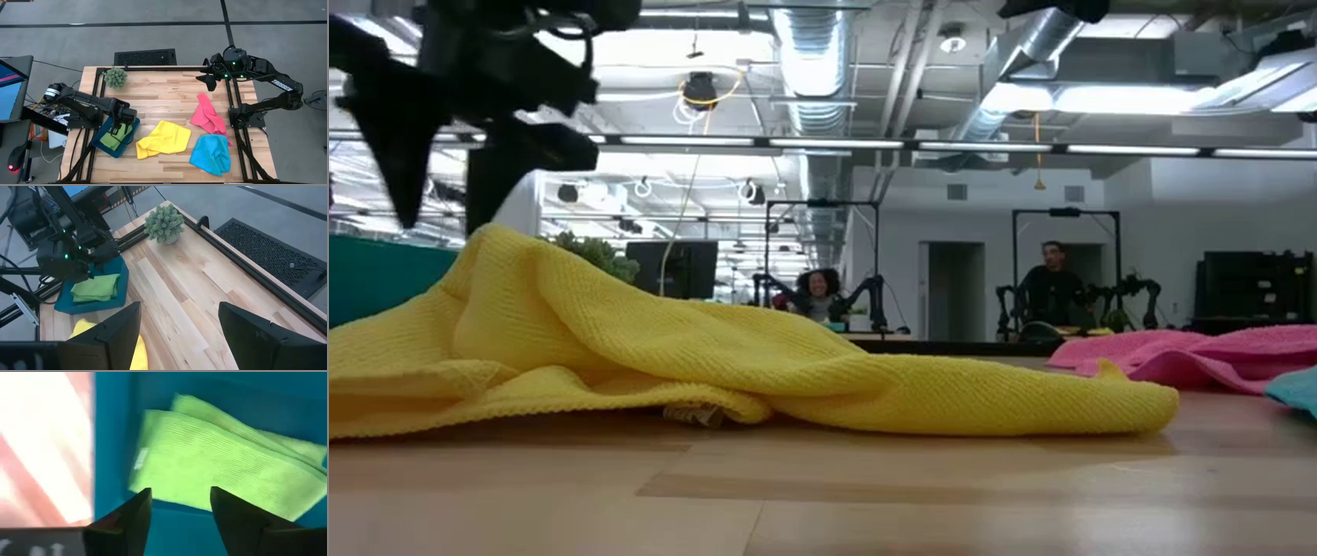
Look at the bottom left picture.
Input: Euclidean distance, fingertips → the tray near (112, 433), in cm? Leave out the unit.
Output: 8.9
